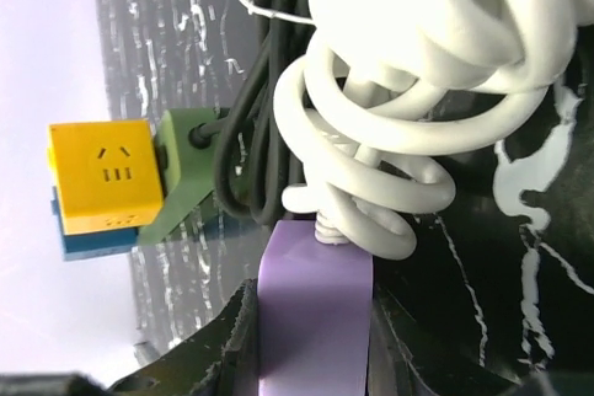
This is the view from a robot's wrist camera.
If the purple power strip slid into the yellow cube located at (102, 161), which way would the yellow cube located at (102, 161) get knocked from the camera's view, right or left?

left

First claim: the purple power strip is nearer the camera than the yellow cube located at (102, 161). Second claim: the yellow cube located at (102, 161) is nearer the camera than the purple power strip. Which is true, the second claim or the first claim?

the first claim

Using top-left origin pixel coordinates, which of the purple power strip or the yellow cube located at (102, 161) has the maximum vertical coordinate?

the purple power strip

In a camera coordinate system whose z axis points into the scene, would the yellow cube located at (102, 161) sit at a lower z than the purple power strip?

no

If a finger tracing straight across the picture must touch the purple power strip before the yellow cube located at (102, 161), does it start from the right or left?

right

